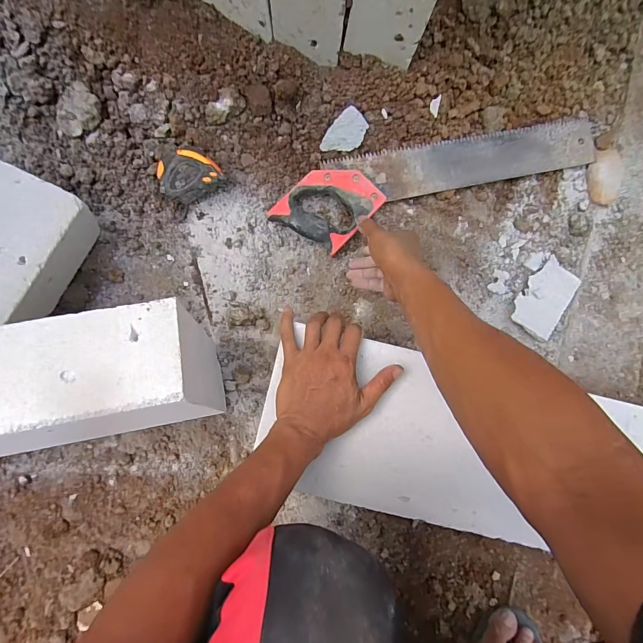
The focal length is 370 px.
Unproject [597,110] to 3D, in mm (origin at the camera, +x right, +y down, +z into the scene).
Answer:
(430, -329, 581)

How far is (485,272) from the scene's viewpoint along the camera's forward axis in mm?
575

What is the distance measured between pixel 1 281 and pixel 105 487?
0.957 feet

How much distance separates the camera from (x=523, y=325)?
561mm

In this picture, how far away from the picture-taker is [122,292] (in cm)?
54.7

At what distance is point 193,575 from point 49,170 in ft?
1.854

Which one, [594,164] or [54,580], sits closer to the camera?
[54,580]

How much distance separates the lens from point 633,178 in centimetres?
57.5

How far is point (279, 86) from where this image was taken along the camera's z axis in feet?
1.750

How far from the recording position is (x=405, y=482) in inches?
17.70

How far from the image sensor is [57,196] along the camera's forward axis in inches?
17.56

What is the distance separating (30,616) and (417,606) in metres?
0.520

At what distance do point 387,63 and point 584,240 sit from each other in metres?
0.399

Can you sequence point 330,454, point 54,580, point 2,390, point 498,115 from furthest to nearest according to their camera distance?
point 498,115
point 54,580
point 330,454
point 2,390

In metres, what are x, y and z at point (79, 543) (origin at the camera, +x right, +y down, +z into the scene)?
(-0.323, 0.296, 0.497)

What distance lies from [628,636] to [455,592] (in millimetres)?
432

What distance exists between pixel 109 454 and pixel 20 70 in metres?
0.563

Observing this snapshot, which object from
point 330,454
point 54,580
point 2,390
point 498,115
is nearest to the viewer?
point 2,390

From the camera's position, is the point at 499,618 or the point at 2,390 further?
the point at 499,618

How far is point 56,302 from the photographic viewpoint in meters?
0.508

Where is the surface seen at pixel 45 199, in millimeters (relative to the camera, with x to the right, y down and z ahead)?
(-328, -145, 442)

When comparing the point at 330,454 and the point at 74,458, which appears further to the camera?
the point at 74,458

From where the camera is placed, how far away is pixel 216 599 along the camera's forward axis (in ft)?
0.849
